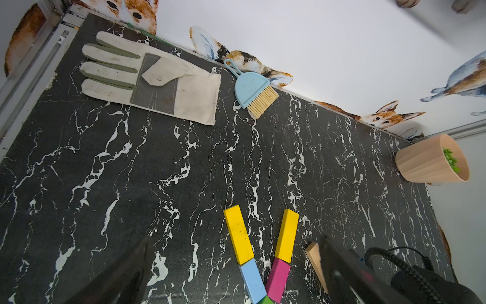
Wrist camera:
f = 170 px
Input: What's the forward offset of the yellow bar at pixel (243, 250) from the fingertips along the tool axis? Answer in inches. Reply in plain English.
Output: Along the tool axis, the yellow bar at pixel (243, 250) sits beyond the tool tip by 5.1in.
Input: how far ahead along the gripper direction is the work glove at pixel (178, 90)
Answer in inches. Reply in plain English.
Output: Depth-wise, along the approach, the work glove at pixel (178, 90) lies in front of the fingers by 12.0in.
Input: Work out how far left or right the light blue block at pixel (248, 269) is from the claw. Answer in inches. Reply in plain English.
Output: To line the gripper up with the light blue block at pixel (248, 269), it needs to move 0.8in to the right.
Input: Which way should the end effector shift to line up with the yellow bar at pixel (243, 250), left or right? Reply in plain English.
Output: Relative to the gripper, the yellow bar at pixel (243, 250) is on the right.
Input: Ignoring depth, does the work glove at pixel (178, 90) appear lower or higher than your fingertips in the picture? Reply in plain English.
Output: In the picture, the work glove at pixel (178, 90) appears higher than the fingertips.
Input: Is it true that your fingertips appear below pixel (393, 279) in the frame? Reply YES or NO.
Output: NO.
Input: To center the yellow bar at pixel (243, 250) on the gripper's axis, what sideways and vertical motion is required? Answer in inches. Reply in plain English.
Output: To center the yellow bar at pixel (243, 250) on the tool axis, the gripper moves 0.4in to the right and 7.9in down.
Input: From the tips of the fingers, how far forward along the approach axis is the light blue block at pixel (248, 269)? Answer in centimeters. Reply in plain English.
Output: Along where the gripper points, the separation between its tips and the light blue block at pixel (248, 269) is 11.2cm.
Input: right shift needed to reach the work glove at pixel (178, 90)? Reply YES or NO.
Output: NO
